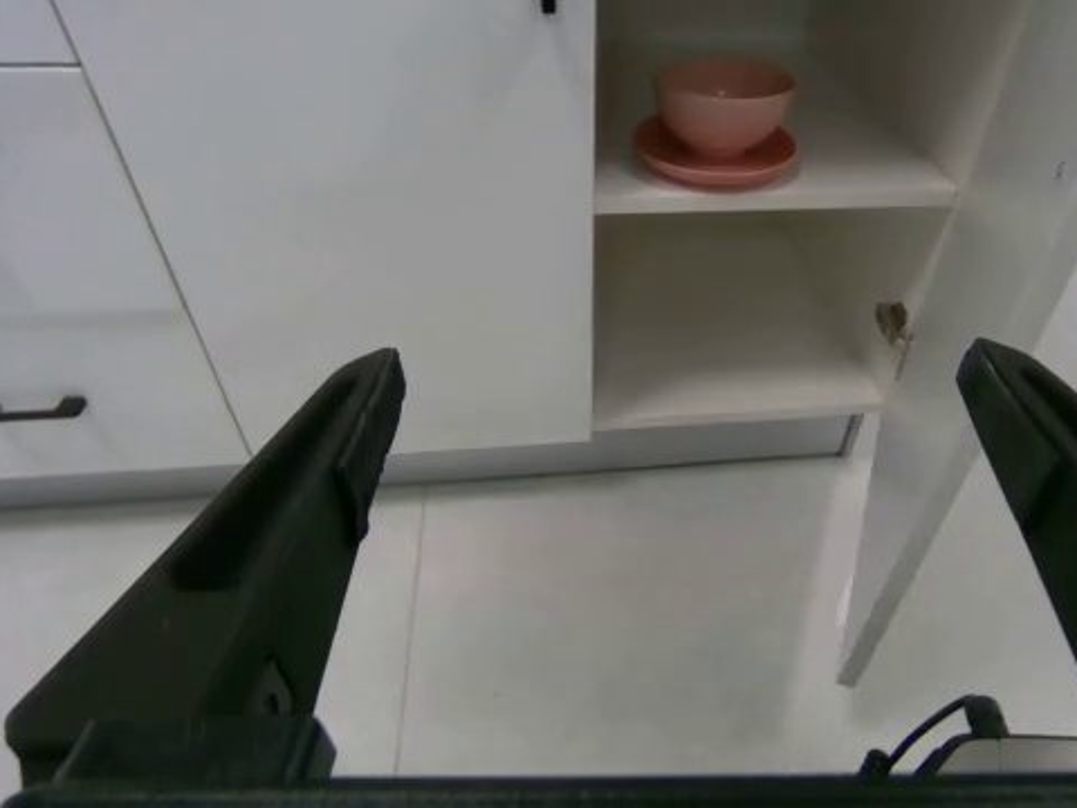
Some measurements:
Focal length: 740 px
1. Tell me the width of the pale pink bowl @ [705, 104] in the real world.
about 12.5cm
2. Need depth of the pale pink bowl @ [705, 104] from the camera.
about 70.1cm
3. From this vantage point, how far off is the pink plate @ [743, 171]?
about 72.3cm
